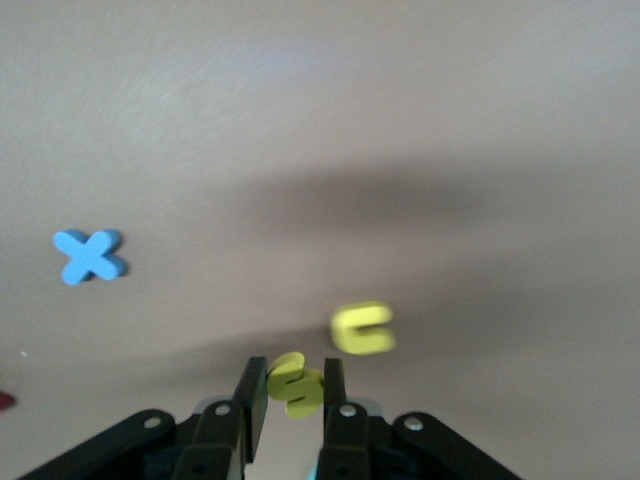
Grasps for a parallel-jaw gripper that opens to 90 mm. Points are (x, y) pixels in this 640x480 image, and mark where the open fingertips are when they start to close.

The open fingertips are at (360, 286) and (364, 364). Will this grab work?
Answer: Yes

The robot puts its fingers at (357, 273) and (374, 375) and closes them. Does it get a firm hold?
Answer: Yes

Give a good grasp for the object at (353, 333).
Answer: [[315, 335], [408, 318]]

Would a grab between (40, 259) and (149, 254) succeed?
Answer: Yes

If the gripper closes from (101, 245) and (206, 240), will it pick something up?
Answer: No

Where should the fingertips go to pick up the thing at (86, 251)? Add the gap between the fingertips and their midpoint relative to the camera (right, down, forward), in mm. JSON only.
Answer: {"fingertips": [[42, 256], [146, 250]], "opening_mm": 47, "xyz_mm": [-103, 5, 173]}

